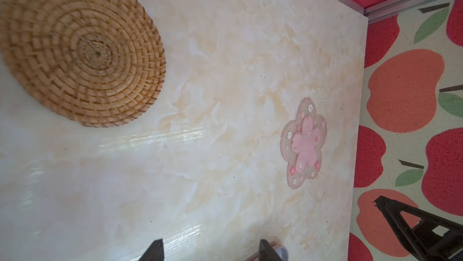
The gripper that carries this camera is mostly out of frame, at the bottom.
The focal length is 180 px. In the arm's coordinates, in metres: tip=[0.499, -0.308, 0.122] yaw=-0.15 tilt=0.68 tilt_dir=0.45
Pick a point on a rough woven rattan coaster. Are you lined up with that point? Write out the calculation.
Rough woven rattan coaster: at (81, 49)
Where the gripper would land if lowered straight down: (151, 190)
Offset right in the image ≈ -0.050 m
Offset up in the image ≈ 0.116 m
Image right, in the arm's axes = (cos(yaw), sin(yaw)) = (cos(-0.15), sin(-0.15)) = (0.989, -0.149)
Image up, in the arm's axes = (-sin(yaw), cos(yaw)) = (0.149, 0.989)
Move = offset right · image right + offset up · image up = -0.050 · (0.989, -0.149) + 0.116 · (0.149, 0.989) = (-0.032, 0.122) m
New position = tip + move = (0.499, -0.308) + (-0.032, 0.122) = (0.467, -0.186) m
Length of the move = √((-0.032)² + 0.122²) = 0.126 m
Lined up (within 0.02 m)? 0.126 ≥ 0.02, so no
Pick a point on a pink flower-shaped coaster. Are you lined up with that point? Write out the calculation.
Pink flower-shaped coaster: at (305, 132)
Where the gripper would land if lowered straight down: (151, 190)
Offset right in the image ≈ 0.284 m
Offset up in the image ≈ 0.050 m
Image right, in the arm's axes = (cos(yaw), sin(yaw)) = (cos(-0.15), sin(-0.15)) = (0.989, -0.149)
Image up, in the arm's axes = (-sin(yaw), cos(yaw)) = (0.149, 0.989)
Move = offset right · image right + offset up · image up = 0.284 · (0.989, -0.149) + 0.050 · (0.149, 0.989) = (0.288, 0.007) m
New position = tip + move = (0.499, -0.308) + (0.288, 0.007) = (0.787, -0.301) m
Length of the move = √(0.288² + 0.007²) = 0.288 m
Lined up (within 0.02 m)? 0.288 ≥ 0.02, so no
